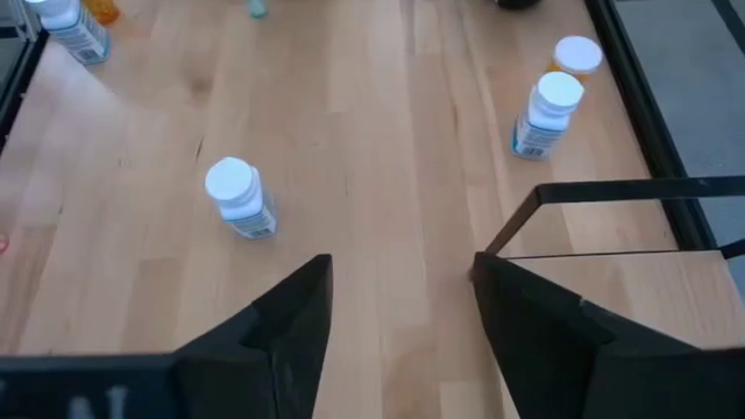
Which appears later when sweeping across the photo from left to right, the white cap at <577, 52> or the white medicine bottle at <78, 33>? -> the white cap
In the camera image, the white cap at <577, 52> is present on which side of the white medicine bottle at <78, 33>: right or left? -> right
